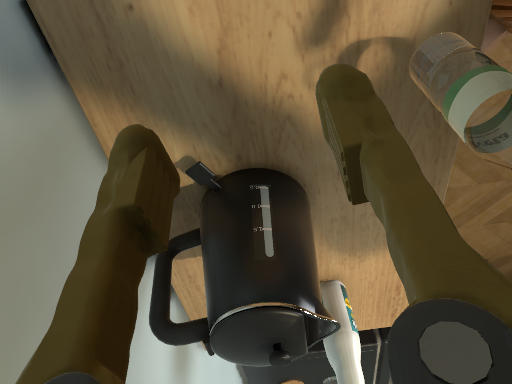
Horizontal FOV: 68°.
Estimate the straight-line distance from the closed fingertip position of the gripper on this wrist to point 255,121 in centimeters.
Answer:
32.9

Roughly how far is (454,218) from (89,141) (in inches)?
71.98

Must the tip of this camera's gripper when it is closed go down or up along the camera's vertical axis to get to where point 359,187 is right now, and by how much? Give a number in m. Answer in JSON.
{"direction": "down", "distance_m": 0.019}

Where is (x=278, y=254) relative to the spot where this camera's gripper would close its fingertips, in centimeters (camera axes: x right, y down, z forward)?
(2.9, 8.8, 27.5)

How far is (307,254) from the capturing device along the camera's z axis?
0.438 metres

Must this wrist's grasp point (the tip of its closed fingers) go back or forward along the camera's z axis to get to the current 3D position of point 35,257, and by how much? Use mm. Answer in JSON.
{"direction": "forward", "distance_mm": 196}

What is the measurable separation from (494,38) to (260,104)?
3.461 feet

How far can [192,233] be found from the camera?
0.520 meters

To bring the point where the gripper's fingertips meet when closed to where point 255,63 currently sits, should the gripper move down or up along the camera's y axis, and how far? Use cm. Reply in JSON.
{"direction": "up", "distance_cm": 11.8}

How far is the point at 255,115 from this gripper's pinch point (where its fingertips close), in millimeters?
325

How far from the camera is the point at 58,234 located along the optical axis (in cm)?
37.0

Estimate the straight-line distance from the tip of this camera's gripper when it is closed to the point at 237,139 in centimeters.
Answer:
34.1

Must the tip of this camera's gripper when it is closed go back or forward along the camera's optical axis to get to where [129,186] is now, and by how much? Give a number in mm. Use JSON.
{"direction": "back", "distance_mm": 24}

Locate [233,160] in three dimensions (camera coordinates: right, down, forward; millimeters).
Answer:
(-29, -41, 493)

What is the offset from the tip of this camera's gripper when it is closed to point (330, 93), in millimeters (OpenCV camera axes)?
(27, -9, -20)

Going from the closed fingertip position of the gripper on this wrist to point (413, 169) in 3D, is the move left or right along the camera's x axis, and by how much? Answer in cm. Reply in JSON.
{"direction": "right", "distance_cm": 4.0}

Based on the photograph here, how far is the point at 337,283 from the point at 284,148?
302mm

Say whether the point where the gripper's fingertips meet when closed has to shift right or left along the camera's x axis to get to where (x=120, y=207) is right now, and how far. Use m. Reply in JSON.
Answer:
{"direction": "left", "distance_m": 0.032}

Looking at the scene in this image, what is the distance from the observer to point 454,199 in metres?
1.769

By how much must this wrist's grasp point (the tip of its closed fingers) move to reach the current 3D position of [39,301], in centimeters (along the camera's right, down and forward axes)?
(-18.1, 11.4, 19.3)
